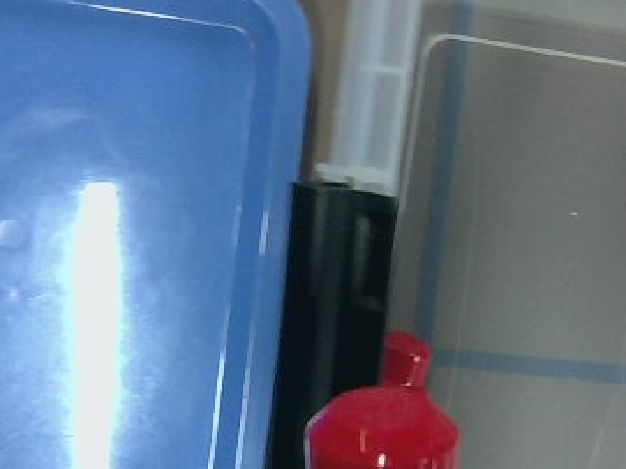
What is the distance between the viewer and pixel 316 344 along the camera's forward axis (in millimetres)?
227

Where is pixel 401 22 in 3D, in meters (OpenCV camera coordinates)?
(0.024, -0.058, 0.227)

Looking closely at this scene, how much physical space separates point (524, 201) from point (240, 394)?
172mm

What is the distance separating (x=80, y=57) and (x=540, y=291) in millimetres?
251

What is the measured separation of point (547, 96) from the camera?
15.76 inches

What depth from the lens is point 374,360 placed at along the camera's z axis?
0.744ft

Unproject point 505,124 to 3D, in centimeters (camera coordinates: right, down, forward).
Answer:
(9.3, -5.3, 40.1)

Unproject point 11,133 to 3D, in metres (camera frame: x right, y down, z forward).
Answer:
(-0.142, -0.048, 0.391)

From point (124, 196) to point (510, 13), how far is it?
0.668 ft

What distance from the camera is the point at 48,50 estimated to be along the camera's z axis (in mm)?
387

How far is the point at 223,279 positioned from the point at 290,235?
0.183 metres

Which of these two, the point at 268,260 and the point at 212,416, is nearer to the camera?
the point at 268,260

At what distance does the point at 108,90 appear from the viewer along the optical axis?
0.390 metres

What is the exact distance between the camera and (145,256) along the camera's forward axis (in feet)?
1.320

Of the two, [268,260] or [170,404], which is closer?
[268,260]

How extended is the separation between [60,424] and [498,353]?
0.227 metres

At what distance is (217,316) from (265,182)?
77 mm

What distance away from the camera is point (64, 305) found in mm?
404

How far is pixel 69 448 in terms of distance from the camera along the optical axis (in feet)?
1.359

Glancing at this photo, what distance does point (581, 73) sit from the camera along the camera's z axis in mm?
399
